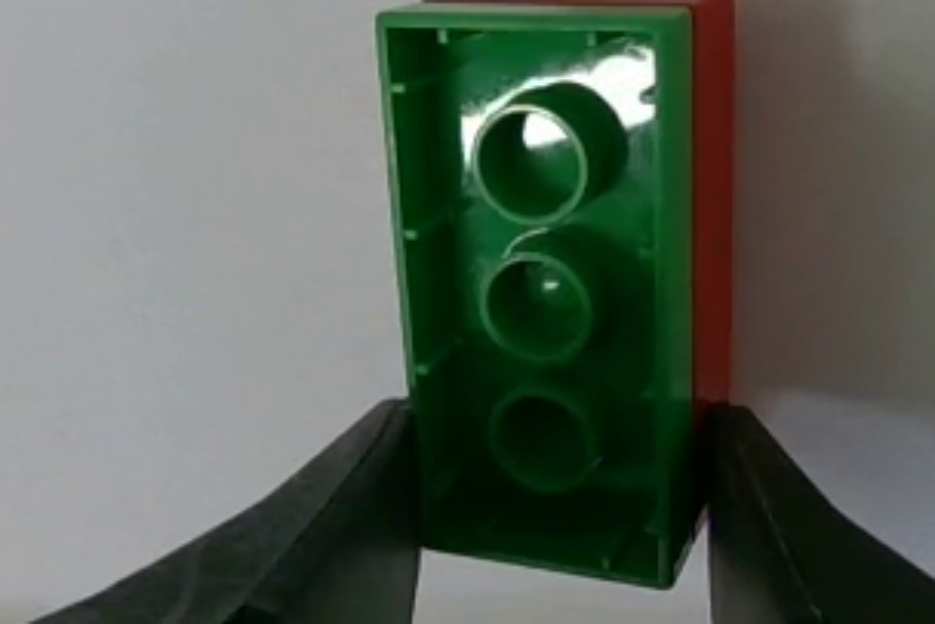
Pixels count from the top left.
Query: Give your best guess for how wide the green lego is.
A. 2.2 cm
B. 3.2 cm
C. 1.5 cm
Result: B
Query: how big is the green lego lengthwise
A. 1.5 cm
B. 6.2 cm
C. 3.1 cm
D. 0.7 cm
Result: B
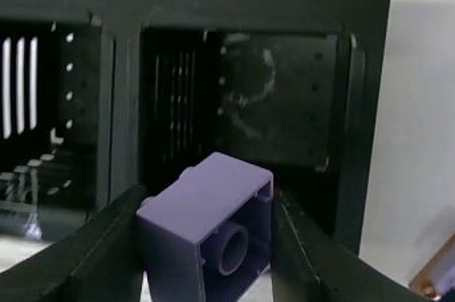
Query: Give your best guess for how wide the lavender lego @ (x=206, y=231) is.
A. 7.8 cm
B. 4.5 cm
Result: B
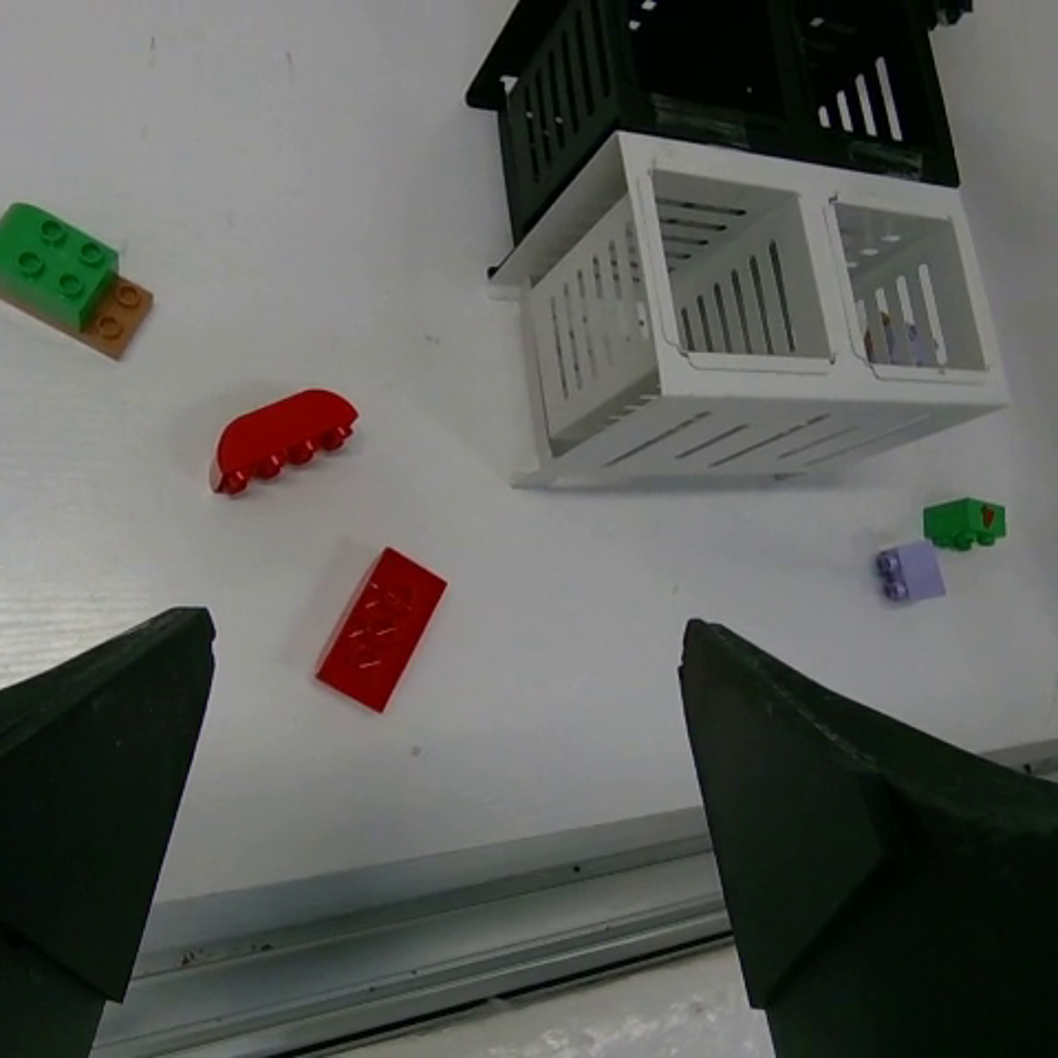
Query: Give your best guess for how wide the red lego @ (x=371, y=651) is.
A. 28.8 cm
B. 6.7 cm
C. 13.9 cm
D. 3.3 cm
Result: D
